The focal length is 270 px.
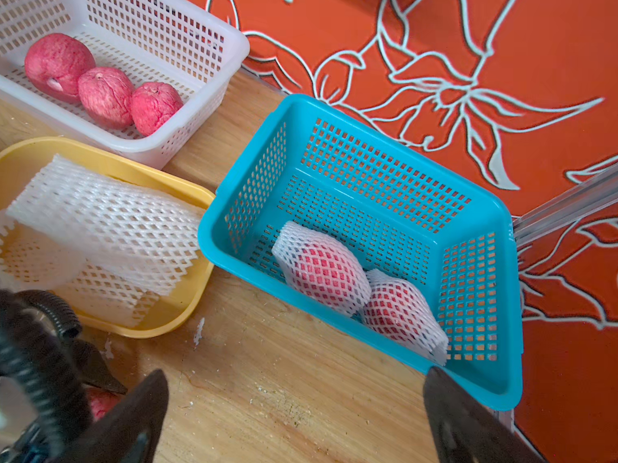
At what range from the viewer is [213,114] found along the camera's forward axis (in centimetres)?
46.0

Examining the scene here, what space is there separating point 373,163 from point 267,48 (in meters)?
0.311

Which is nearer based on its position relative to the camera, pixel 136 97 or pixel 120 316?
pixel 120 316

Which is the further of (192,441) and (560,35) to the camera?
(560,35)

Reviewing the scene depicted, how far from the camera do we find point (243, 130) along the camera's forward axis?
462 millimetres

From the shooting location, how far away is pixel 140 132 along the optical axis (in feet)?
1.224

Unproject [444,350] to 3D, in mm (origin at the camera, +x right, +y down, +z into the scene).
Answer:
(145, 120, 302)

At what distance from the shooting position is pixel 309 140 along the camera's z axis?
0.413 m

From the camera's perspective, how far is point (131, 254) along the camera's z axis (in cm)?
23.5

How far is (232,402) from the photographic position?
0.957 feet

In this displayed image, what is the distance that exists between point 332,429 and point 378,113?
0.478 meters

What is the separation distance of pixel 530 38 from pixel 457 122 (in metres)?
0.132

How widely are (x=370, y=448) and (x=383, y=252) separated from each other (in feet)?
0.764

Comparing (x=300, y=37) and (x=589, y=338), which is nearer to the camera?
(x=589, y=338)

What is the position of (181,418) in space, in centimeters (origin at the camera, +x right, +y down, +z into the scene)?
(-12.9, 17.7, 27.3)

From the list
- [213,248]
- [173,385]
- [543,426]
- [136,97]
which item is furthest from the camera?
[543,426]

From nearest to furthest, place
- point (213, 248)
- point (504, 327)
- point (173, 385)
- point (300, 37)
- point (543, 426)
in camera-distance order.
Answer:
1. point (213, 248)
2. point (173, 385)
3. point (504, 327)
4. point (543, 426)
5. point (300, 37)

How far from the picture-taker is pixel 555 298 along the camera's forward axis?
1.491 ft

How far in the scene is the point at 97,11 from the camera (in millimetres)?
450

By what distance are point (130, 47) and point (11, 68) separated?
17.2 centimetres

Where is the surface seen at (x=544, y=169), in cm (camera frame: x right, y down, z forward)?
(39.8, -9.9, 47.9)

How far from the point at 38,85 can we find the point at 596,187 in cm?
83.5

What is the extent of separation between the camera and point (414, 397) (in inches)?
13.86
